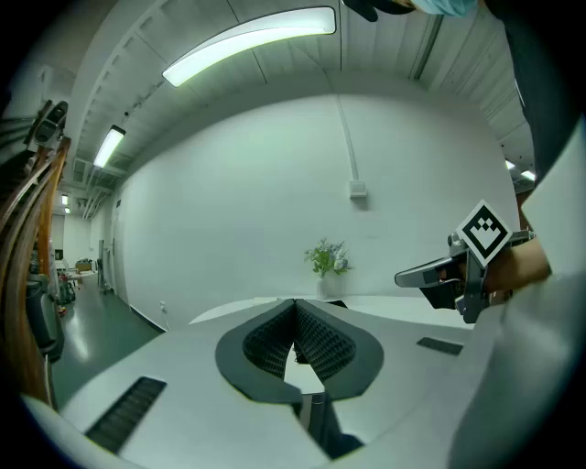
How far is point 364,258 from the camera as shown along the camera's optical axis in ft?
2.346

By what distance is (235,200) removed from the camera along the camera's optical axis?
0.912 meters

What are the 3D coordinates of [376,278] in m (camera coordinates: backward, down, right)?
(-0.689, 0.254, 0.469)

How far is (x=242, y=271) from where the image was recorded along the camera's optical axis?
2.819ft

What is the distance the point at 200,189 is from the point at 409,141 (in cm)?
164.3

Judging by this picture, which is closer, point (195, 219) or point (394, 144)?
point (394, 144)

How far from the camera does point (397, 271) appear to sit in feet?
2.181

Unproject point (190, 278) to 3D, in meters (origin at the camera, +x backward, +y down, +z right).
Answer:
(-0.960, 0.372, -0.845)

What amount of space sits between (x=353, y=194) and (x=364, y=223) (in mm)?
172

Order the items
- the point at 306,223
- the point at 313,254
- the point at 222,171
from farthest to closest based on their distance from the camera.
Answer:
1. the point at 222,171
2. the point at 306,223
3. the point at 313,254

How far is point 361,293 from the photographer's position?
0.699 meters

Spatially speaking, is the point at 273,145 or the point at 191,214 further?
the point at 191,214

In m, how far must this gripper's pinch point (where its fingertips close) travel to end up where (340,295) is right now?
0.717

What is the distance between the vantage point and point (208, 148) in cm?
103.6

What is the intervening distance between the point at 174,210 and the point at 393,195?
1.759 m

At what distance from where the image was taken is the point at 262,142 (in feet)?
2.991

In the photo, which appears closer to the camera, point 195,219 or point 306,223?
point 306,223

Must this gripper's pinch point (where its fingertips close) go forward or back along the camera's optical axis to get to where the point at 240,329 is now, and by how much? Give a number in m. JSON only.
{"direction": "back", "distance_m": 0.050}

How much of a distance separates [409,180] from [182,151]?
6.761 ft

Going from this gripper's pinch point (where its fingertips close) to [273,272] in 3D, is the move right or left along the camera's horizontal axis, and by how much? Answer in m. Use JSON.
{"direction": "left", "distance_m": 0.129}

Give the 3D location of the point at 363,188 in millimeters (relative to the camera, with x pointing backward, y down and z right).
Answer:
(-700, -255, 392)

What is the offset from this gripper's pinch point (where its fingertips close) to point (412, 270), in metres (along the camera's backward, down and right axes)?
(-0.061, 0.004, 0.176)

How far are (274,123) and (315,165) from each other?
53.2 cm

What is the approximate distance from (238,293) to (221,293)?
0.511ft

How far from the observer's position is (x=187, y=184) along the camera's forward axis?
105.2 centimetres

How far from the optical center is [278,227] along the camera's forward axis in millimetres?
830

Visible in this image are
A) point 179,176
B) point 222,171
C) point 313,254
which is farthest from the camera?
point 179,176
